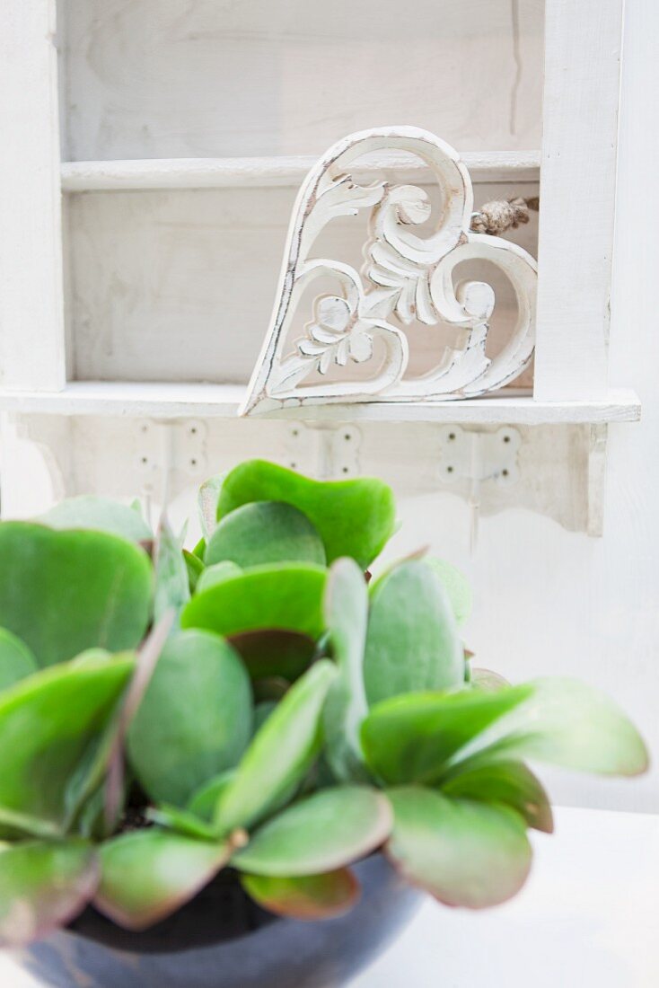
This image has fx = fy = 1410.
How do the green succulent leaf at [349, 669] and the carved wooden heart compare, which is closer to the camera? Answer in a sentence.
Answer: The green succulent leaf is closest.
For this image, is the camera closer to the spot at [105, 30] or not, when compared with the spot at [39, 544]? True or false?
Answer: false
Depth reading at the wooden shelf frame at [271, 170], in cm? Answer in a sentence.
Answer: It's roughly 103.1 centimeters from the lens.
